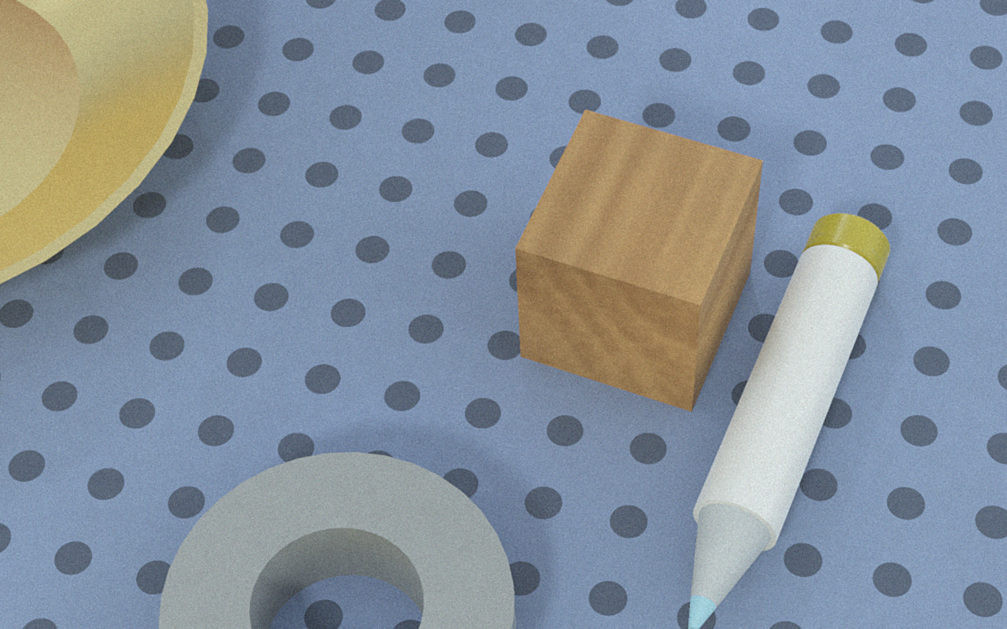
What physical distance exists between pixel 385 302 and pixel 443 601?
84 millimetres

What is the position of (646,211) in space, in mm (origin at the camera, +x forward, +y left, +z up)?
(389, -28, 20)

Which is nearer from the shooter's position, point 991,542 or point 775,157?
point 991,542

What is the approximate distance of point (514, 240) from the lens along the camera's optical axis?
0.434m

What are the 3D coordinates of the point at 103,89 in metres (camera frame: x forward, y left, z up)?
(0.454, 0.091, 0.051)

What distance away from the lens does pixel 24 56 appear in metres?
0.465

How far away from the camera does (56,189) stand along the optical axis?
43.7 centimetres

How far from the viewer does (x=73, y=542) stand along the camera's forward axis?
0.395 meters

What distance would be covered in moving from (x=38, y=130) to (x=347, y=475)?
127 millimetres

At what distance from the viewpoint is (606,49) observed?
465mm

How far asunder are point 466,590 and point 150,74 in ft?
0.492

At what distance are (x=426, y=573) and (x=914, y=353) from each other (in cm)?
11.7

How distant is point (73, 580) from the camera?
1.279 ft

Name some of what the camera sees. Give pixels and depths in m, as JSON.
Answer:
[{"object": "marker", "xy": [783, 405], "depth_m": 0.387}]

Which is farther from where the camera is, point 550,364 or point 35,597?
point 550,364

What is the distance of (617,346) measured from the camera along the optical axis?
0.398m

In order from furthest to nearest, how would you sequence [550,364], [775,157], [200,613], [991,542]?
[775,157], [550,364], [991,542], [200,613]

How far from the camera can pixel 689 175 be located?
1.293ft
